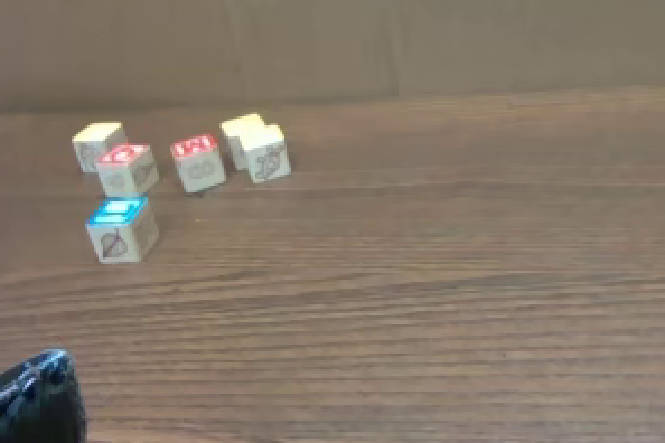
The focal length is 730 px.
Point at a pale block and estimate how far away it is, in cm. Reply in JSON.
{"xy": [128, 173], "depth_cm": 53.2}
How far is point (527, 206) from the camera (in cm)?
47.0
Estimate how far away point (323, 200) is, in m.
0.507
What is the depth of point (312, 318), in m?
0.396
